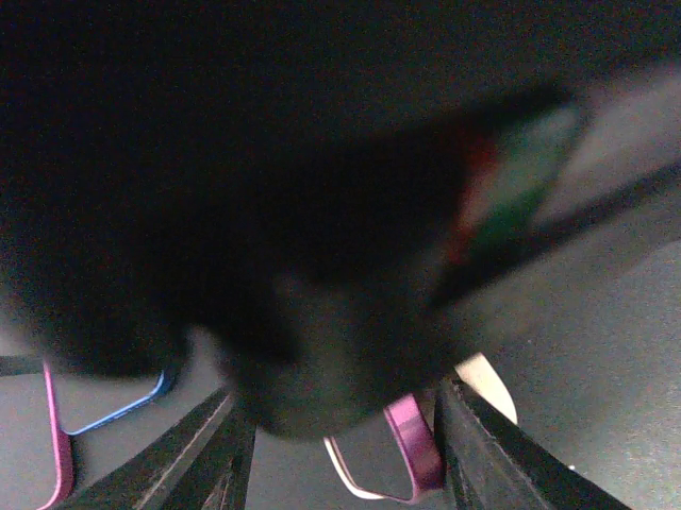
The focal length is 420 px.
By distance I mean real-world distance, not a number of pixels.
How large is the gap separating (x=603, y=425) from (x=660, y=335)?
0.031 meters

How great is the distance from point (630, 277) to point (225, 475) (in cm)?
12.5

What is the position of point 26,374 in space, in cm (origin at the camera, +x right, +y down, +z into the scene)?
(-16.7, 6.2, 21.9)

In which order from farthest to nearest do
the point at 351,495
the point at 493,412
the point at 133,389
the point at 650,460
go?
1. the point at 133,389
2. the point at 351,495
3. the point at 650,460
4. the point at 493,412

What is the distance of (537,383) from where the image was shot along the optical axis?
0.130 m

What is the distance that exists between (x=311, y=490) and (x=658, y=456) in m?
0.109

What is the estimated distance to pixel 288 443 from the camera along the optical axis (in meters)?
0.158

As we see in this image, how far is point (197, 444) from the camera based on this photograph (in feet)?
0.216

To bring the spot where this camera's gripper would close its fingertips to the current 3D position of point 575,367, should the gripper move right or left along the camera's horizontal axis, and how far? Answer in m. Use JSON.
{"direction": "right", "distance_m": 0.071}

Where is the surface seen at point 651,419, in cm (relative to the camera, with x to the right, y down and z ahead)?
(8.8, 4.6, 11.7)

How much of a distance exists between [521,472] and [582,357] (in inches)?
3.34

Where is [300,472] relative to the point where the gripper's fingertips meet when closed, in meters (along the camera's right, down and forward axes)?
(-0.016, 0.046, 0.058)

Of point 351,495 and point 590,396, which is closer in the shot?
point 590,396

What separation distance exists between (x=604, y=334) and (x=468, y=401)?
7.5 cm

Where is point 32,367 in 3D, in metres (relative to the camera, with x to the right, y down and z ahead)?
(-0.164, 0.058, 0.218)

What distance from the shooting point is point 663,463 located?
0.114 metres

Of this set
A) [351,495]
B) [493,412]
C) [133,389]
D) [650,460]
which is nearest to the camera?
[493,412]

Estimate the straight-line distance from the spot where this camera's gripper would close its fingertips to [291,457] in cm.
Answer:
7.7

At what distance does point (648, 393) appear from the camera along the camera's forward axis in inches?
4.65

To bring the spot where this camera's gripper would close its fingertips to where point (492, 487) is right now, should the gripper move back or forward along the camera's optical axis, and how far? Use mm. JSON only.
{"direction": "back", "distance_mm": 36}

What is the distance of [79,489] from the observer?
19.4 cm

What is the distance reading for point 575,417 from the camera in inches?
4.87

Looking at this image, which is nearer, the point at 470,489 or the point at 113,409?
the point at 470,489

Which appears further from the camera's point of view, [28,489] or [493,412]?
[28,489]

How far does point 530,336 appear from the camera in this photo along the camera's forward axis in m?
0.133

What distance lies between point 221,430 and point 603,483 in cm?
11.1

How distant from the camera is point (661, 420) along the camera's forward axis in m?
0.116
